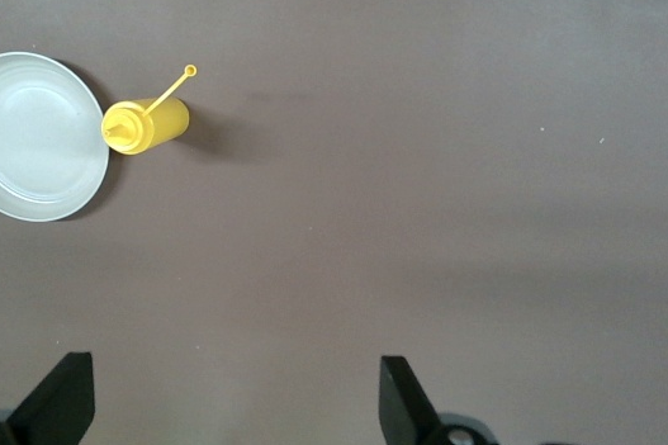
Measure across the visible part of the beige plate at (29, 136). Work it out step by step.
Real size ≈ 19.7 cm
Edge pixels: (27, 52), (27, 219)
Size in the image = 219 - 52 = 167 px
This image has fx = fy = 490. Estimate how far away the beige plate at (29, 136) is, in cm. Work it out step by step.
Depth = focal length * real size / size in the image = 490 * 19.7 / 167 = 57.8 cm
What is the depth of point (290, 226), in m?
0.583
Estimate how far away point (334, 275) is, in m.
0.592
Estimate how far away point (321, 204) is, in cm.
57.4
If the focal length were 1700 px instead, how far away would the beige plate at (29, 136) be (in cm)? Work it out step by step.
Depth = focal length * real size / size in the image = 1700 * 19.7 / 167 = 200.5 cm
